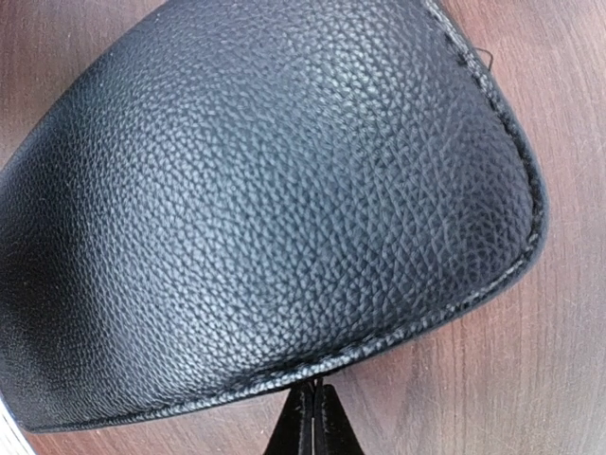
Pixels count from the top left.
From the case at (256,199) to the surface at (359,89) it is 4.3 centimeters.
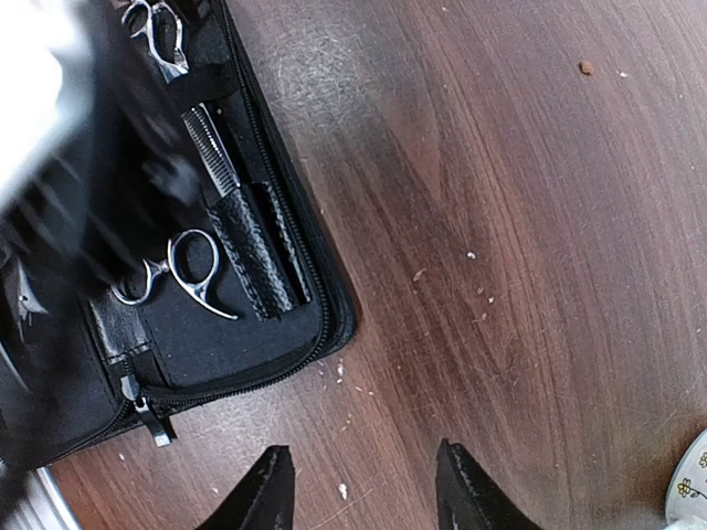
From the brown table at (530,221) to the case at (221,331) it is 14.6 centimeters.
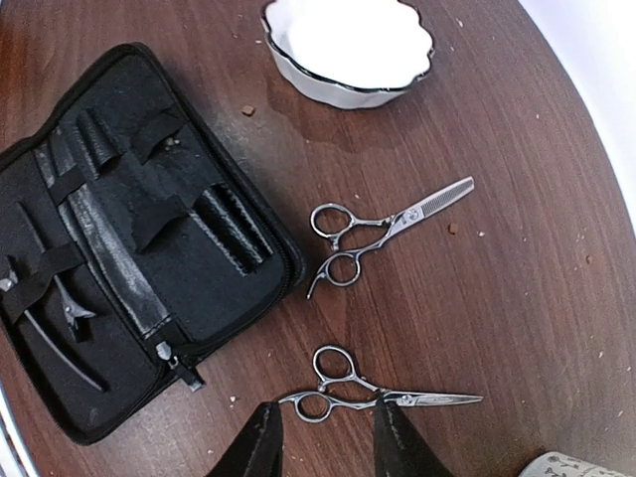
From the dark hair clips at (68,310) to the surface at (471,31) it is 46.7 centimeters.
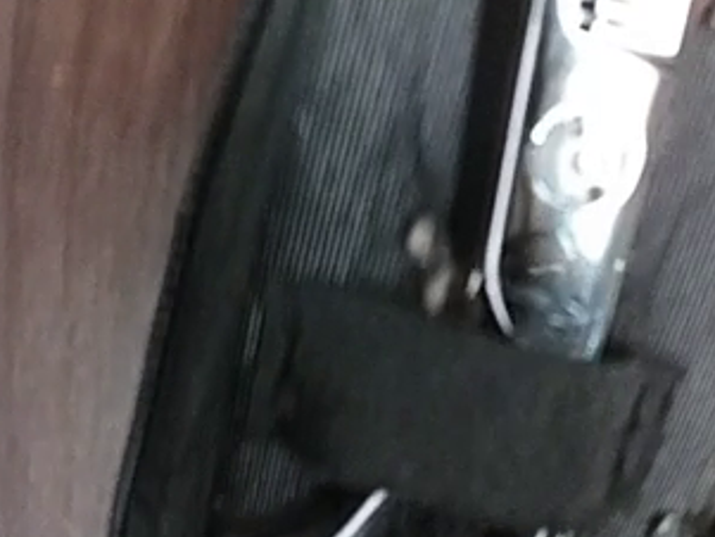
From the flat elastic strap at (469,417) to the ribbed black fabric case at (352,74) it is 3.2 centimeters.
